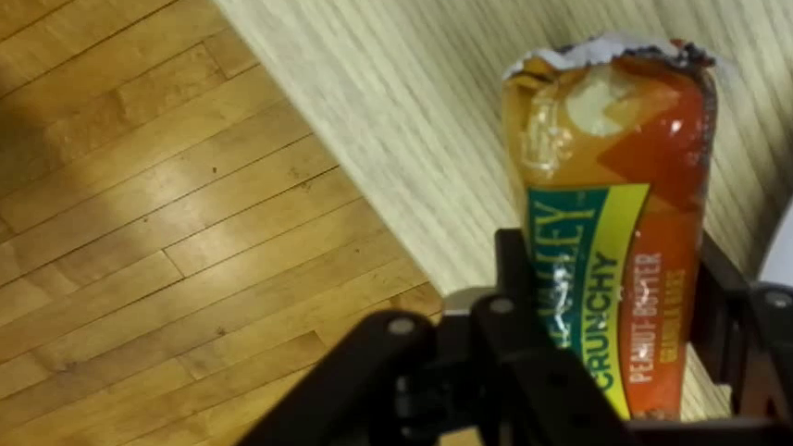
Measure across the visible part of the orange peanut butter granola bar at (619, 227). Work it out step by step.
Physical size ≈ 3.5 cm
Endpoints: (524, 221), (700, 233)
Size in pixels = sqrt((700 - 524)^2 + (233 - 221)^2) = 176 px
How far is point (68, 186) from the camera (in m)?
1.045
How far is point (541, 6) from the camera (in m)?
0.176
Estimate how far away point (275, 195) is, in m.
1.039
